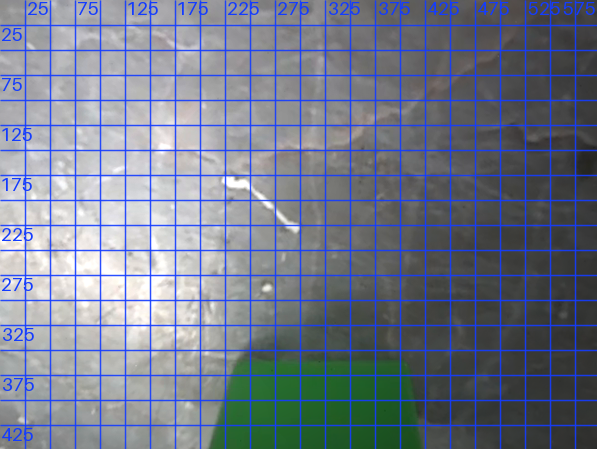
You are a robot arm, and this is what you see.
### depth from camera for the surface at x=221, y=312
Estimated at 4.4 inches.

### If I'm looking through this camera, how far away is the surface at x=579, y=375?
4.3 inches.

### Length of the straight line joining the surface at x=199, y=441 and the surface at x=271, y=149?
~2.2 inches

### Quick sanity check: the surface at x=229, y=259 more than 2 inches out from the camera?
Yep

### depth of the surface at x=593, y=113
3.8 inches, roughly.

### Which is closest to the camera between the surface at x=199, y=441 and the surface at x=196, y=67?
Going with the surface at x=196, y=67.

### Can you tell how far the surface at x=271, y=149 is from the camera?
The depth is 4.0 inches.

